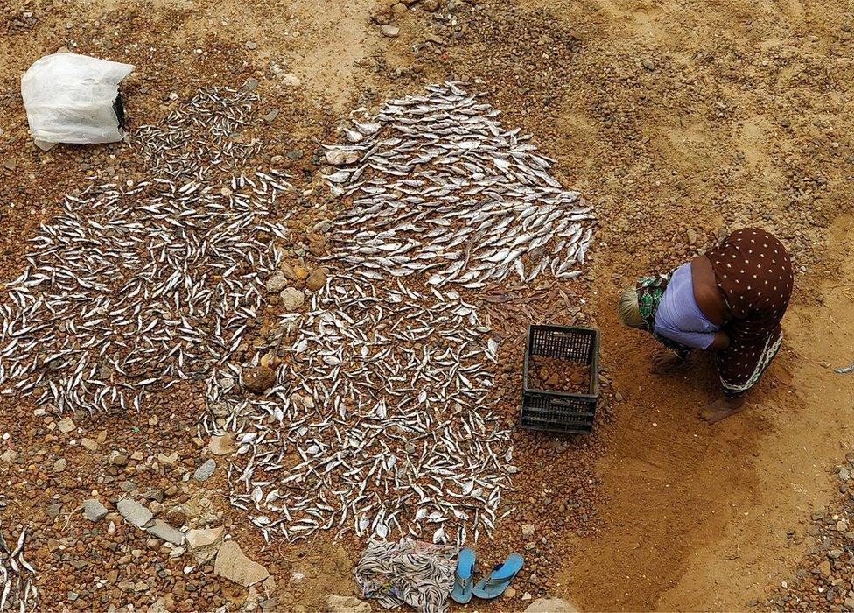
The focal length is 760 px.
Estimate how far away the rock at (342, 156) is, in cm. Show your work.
Edge pixels: (324, 157), (359, 157)
True size ≈ 26.4 cm
Size in pixels = 359 − 324 = 35 px
Distance = focal length × true size ÷ size in pixels = 760 × 26.4 ÷ 35 = 573.3 cm
